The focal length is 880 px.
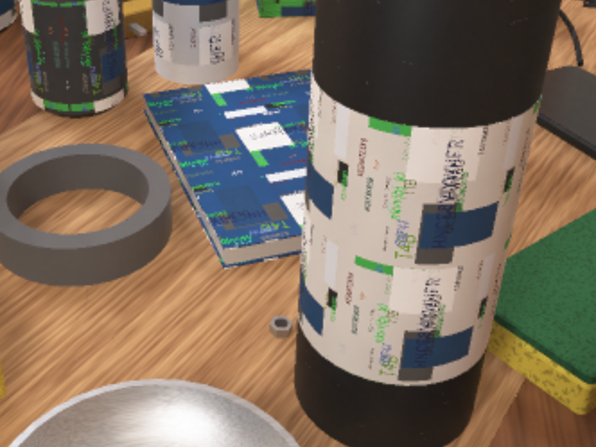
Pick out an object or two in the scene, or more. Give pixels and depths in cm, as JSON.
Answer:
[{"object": "jar", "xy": [74, 27], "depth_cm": 52.4}]

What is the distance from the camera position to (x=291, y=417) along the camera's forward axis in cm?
37.5

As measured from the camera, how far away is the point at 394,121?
0.902 feet

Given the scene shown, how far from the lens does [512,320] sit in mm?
395

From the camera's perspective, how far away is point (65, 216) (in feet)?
1.571

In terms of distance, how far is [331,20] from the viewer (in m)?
0.274

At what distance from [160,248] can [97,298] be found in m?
0.047

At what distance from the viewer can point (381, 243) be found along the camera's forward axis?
30.2cm

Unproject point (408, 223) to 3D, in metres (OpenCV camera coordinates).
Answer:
(0.036, 0.000, 0.295)

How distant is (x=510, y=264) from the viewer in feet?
1.397

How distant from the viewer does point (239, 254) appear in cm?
45.0

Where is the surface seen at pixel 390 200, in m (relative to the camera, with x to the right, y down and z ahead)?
(0.030, -0.008, 0.291)
